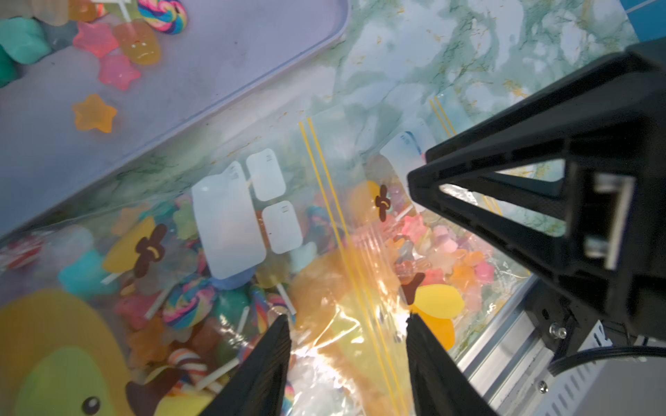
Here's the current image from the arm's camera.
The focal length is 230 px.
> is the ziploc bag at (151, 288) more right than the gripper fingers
no
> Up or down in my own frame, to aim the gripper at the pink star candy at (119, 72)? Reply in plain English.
For pointing at the pink star candy at (119, 72), the required vertical shift in the end effector's frame is up.
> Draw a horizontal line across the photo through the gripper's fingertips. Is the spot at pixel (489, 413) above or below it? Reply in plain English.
In the photo, the spot at pixel (489, 413) is below the gripper's fingertips.
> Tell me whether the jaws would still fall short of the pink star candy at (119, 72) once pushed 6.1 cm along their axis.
yes
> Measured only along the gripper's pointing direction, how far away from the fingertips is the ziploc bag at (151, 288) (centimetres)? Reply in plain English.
Looking down the gripper's axis, the fingertips are behind the ziploc bag at (151, 288) by 2.5 cm.
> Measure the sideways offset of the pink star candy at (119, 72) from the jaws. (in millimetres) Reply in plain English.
Relative to the jaws, the side-to-side position of the pink star candy at (119, 72) is 146 mm left.
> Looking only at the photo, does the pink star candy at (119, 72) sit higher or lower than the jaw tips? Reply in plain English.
In the photo, the pink star candy at (119, 72) appears higher than the jaw tips.
